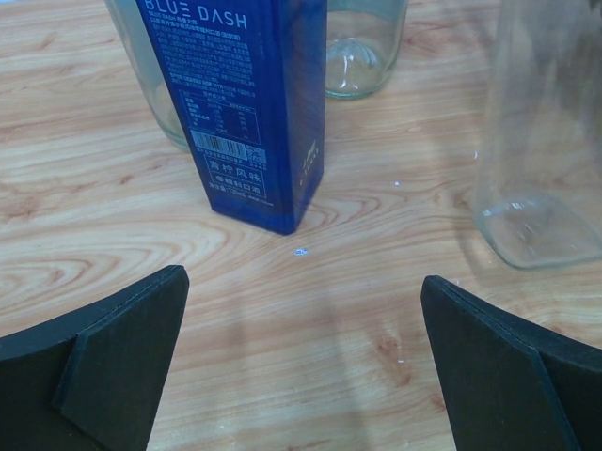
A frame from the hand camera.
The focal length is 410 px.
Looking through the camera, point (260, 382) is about 0.21 metres away.
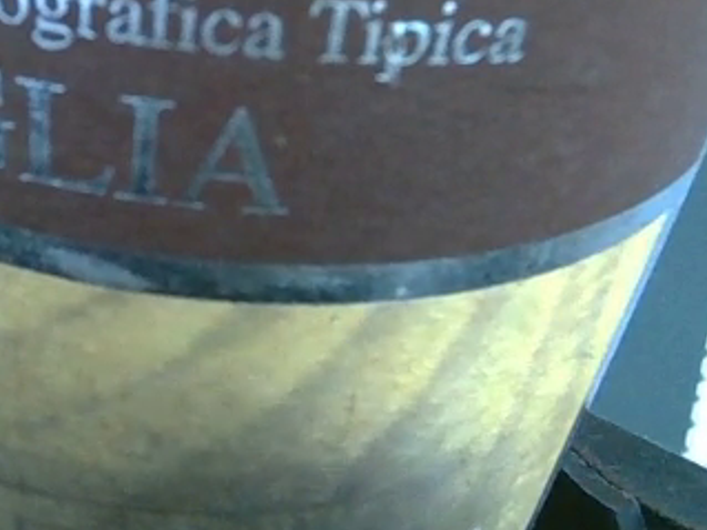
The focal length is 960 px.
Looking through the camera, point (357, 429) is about 0.06 metres away.
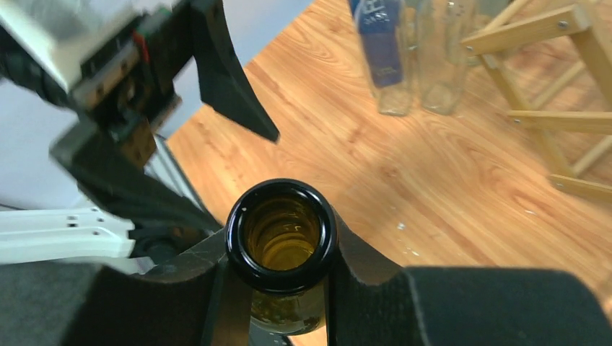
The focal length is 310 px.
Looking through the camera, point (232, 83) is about 0.23 metres away.
